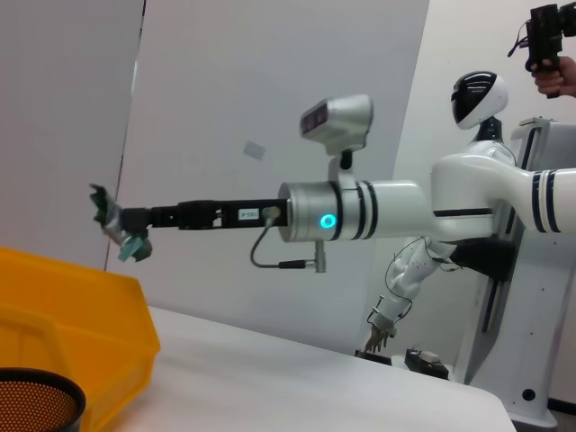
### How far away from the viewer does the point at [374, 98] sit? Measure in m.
Approximately 0.769 m.

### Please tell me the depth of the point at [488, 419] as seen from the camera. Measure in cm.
Maybe 65.7 cm.

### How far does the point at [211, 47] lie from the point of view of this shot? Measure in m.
0.792 m, roughly.

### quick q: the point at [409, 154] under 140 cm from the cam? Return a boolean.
false

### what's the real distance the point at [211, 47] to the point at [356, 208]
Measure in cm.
It comes to 38.5 cm.

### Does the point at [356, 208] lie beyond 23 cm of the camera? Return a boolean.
true

